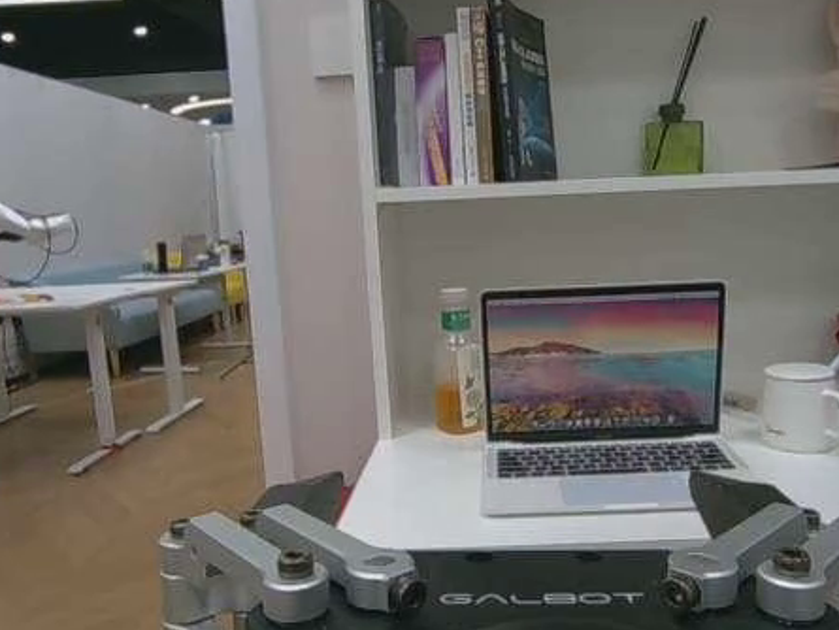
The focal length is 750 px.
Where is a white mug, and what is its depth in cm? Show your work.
Position in the image: (806, 410)
Edge pixels: (811, 450), (817, 364)
Apparent size = √((817 - 811)² + (450 - 364)²) = 86 px
Real size ≈ 10.6 cm
Depth = focal length · real size / apparent size = 750 · 10.6 / 86 = 92.4 cm
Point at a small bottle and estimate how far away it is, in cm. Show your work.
Position in the image: (459, 357)
Edge pixels: (459, 289), (459, 432)
Apparent size = 432 - 289 = 143 px
Real size ≈ 20.2 cm
Depth = focal length · real size / apparent size = 750 · 20.2 / 143 = 105.9 cm
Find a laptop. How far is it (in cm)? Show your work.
Position in the image: (600, 372)
Edge pixels: (487, 403), (718, 395)
Apparent size = √((718 - 487)² + (403 - 395)²) = 231 px
Real size ≈ 29.3 cm
Depth = focal length · real size / apparent size = 750 · 29.3 / 231 = 95.1 cm
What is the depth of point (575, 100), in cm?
119.4
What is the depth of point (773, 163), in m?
1.166
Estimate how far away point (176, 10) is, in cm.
660.1
